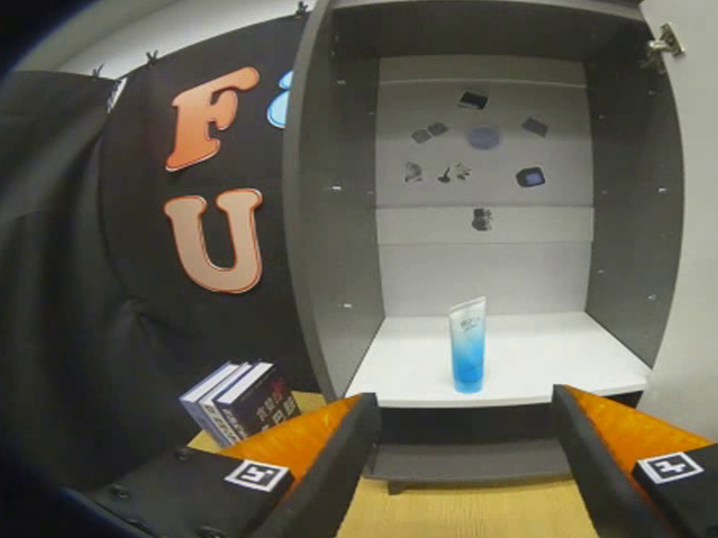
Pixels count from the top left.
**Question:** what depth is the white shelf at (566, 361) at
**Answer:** 40.3 cm

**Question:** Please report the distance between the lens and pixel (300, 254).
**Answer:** 32.5 cm

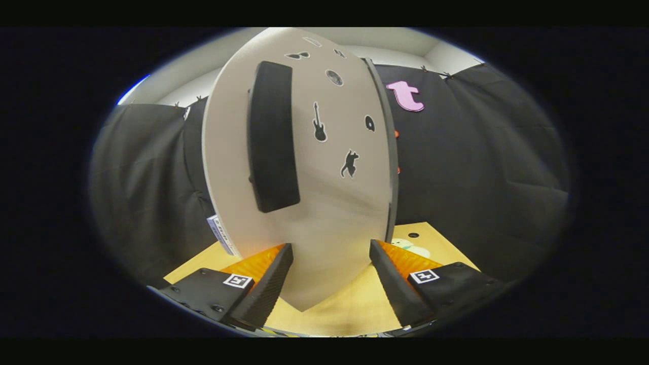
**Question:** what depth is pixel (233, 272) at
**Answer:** 8.2 cm

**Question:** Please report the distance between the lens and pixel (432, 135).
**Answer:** 74.8 cm

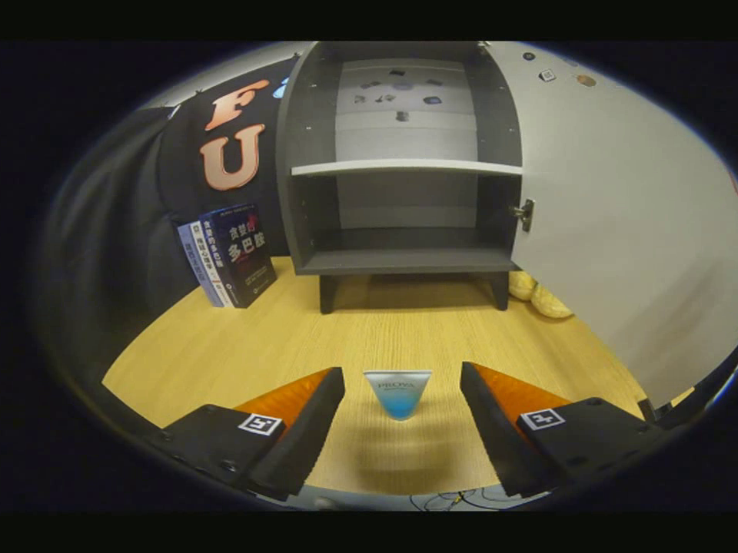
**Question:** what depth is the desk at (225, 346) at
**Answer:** 41.2 cm

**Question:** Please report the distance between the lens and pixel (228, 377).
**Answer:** 33.3 cm

